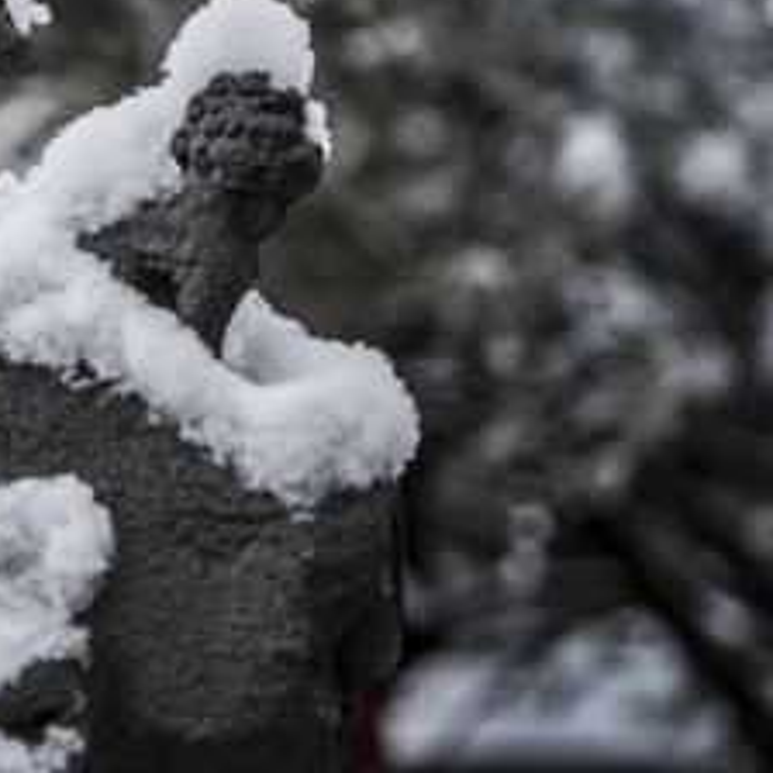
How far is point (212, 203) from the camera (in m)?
2.790
